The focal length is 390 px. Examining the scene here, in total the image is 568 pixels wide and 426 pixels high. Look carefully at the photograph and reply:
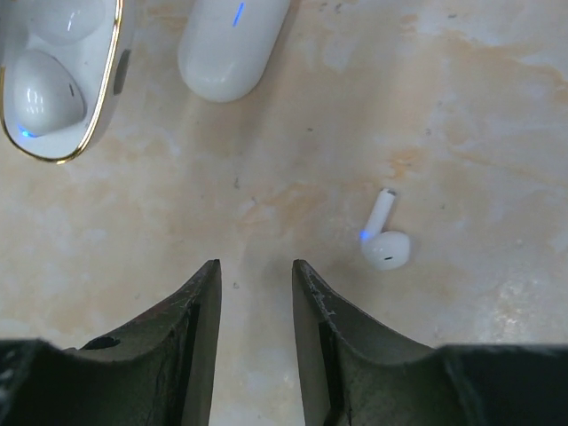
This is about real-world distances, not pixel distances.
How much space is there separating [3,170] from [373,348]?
23.3 cm

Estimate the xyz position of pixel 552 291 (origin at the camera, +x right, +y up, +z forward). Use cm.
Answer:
(9.7, -2.8, 14.2)

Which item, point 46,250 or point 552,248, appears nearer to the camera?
point 552,248

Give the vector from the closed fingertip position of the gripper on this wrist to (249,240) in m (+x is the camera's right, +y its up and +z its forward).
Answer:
(-0.005, 0.009, 0.024)

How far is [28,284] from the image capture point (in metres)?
0.204

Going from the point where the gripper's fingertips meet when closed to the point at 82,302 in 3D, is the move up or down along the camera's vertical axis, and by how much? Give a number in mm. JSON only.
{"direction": "down", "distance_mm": 25}

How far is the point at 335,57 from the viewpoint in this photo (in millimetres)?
167

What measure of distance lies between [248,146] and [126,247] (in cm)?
8.0

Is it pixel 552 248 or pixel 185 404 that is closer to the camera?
pixel 185 404

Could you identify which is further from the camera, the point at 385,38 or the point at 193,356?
the point at 385,38

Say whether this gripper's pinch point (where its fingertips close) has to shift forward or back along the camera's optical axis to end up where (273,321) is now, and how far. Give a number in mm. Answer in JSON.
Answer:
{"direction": "forward", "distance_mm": 19}

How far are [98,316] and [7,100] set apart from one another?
136 mm

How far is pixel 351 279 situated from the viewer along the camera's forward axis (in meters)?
0.160

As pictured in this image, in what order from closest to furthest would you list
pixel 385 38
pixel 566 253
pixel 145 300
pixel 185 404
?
pixel 185 404 → pixel 566 253 → pixel 385 38 → pixel 145 300

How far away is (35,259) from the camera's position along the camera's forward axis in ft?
0.669

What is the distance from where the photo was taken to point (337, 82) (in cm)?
16.6

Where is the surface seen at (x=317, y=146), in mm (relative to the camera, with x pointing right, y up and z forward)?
(14, 29, 167)

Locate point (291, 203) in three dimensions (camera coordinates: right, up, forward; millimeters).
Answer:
(3, 4, 169)

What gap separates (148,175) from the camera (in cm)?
18.8

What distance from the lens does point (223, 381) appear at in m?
0.172

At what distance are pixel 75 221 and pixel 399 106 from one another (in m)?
0.169

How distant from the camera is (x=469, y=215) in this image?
15.0 cm

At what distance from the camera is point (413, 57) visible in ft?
0.522

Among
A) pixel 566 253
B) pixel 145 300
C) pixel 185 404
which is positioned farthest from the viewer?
pixel 145 300

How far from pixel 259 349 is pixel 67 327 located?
107 millimetres

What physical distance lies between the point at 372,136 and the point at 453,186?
3.8 centimetres

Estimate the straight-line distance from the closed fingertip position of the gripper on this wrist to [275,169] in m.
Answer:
0.047
